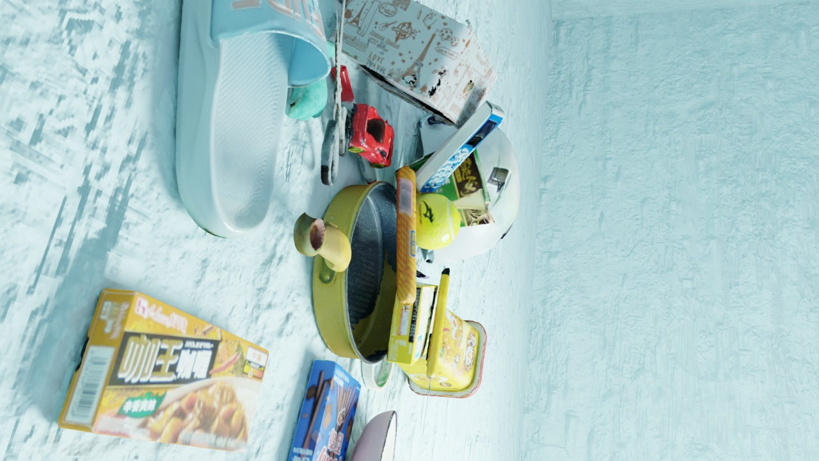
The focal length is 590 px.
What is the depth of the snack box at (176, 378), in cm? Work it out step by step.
Edge pixels: (82, 355), (257, 398)
Actual span ≈ 11.4 cm
Apparent span = √((257 - 82)² + (398 - 355)²) = 180 px
Distance = focal length · actual span / apparent span = 590 · 11.4 / 180 = 37.4 cm
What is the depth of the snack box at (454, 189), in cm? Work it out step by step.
Edge pixels: (473, 152), (492, 223)
Actual span ≈ 9.3 cm
Apparent span = √((492 - 473)² + (223 - 152)²) = 73 px
Distance = focal length · actual span / apparent span = 590 · 9.3 / 73 = 75.2 cm
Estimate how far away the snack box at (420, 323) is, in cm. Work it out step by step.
Edge pixels: (418, 283), (405, 364)
Actual span ≈ 9.7 cm
Apparent span = √((418 - 405)² + (364 - 283)²) = 82 px
Distance = focal length · actual span / apparent span = 590 · 9.7 / 82 = 69.8 cm
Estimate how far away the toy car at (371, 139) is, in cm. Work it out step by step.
Edge pixels: (372, 106), (372, 166)
Actual span ≈ 6.4 cm
Apparent span = 166 - 106 = 60 px
Distance = focal length · actual span / apparent span = 590 · 6.4 / 60 = 62.9 cm
